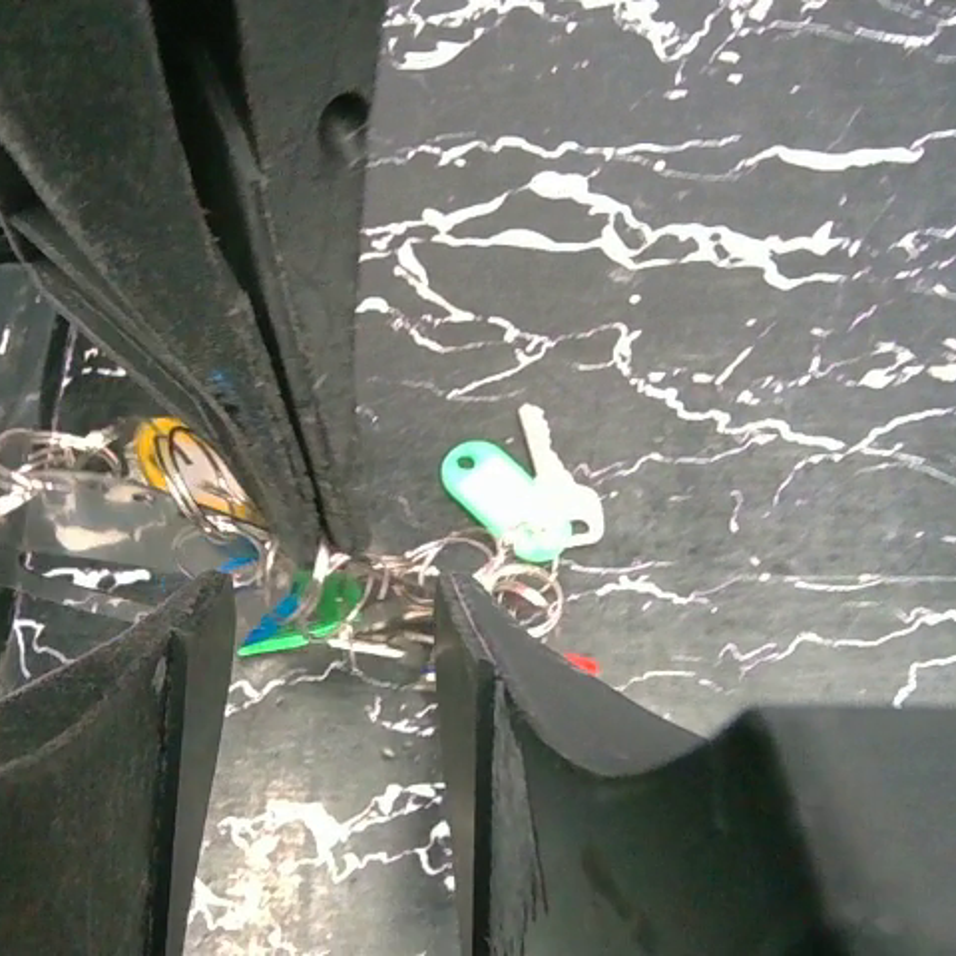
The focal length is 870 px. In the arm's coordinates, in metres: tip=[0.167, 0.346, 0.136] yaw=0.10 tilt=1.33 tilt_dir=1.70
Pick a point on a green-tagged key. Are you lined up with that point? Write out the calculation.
Green-tagged key: pixel (486, 478)
Spot straight below the gripper: (394, 722)
Offset right in the image ≈ 0.033 m
Offset up in the image ≈ 0.076 m
Image right, in the arm's axes = (cos(yaw), sin(yaw)) = (cos(0.10), sin(0.10)) = (0.995, 0.100)
Image up, in the arm's axes = (-sin(yaw), cos(yaw)) = (-0.100, 0.995)
Move = offset right × image right + offset up × image up = 0.033 × (0.995, 0.100) + 0.076 × (-0.100, 0.995) = (0.025, 0.079) m
New position = tip + move = (0.167, 0.346) + (0.025, 0.079) = (0.192, 0.425) m
Length of the move = √(0.025² + 0.079²) = 0.083 m
Lined up (within 0.02 m)? 0.083 ≥ 0.02, so no
